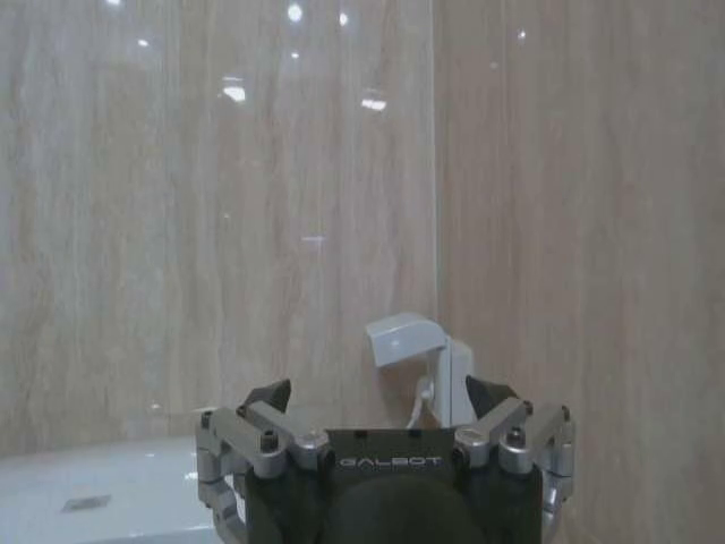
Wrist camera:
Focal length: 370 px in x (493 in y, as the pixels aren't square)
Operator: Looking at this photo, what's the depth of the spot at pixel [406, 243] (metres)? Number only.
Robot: 0.616
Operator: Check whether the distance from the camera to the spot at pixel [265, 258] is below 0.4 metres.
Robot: No
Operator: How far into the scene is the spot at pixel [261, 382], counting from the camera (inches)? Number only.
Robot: 22.6
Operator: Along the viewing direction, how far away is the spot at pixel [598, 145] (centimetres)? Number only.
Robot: 34.2
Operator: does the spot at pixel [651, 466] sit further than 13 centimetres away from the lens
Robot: Yes
